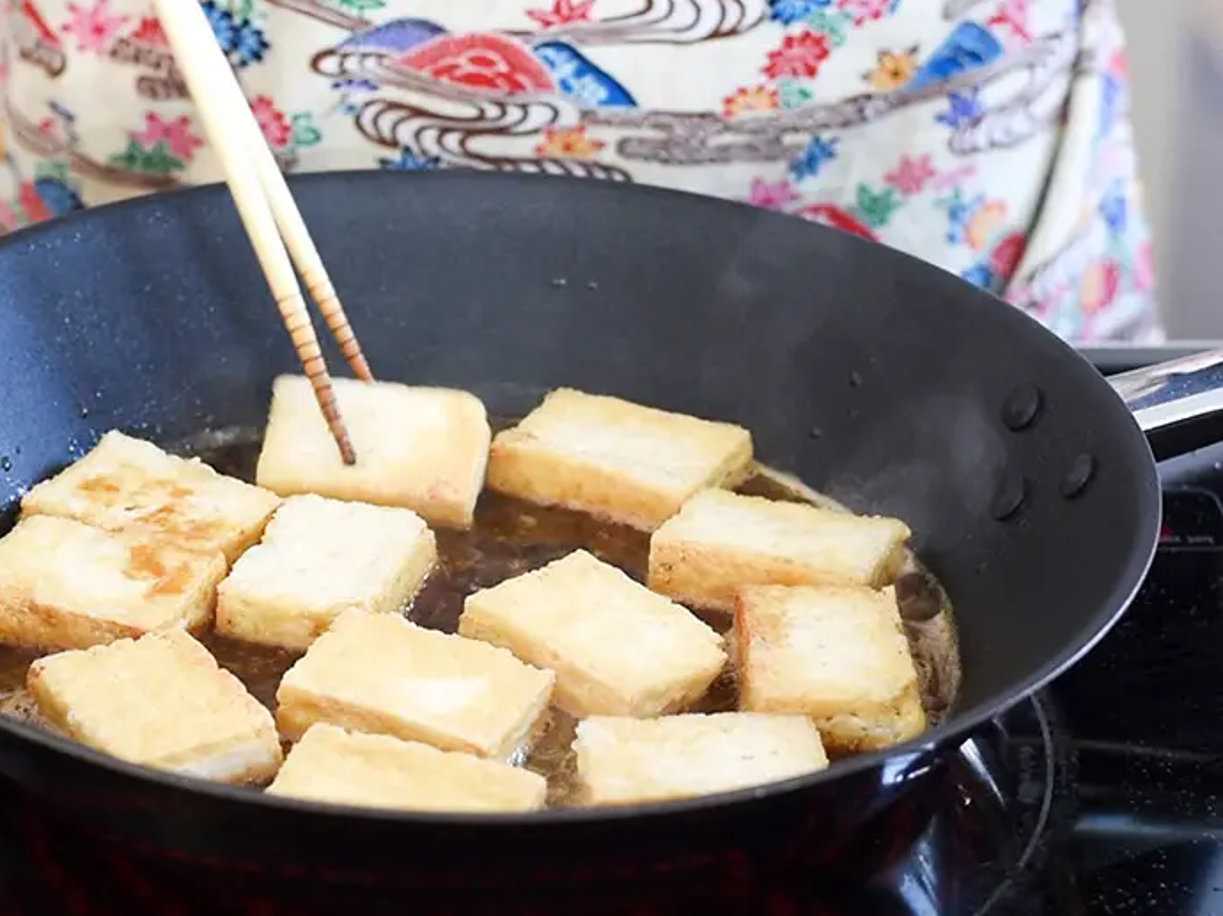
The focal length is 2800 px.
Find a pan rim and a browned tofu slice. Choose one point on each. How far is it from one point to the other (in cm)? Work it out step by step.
Pan rim: at (431, 819), depth ≈ 57.4 cm
Browned tofu slice: at (415, 688), depth ≈ 68.9 cm
Offset in the image plane ≈ 1.5 cm
Depth offset = 68.9 − 57.4 = 11.5 cm
Straight-line distance = √(offset in the image plane² + depth offset²) = √(1.5² + 11.5²) = 11.6 cm
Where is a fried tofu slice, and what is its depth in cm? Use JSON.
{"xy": [403, 775], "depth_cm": 64.9}
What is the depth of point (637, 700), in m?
0.704
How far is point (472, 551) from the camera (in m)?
0.802
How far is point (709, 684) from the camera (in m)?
0.728
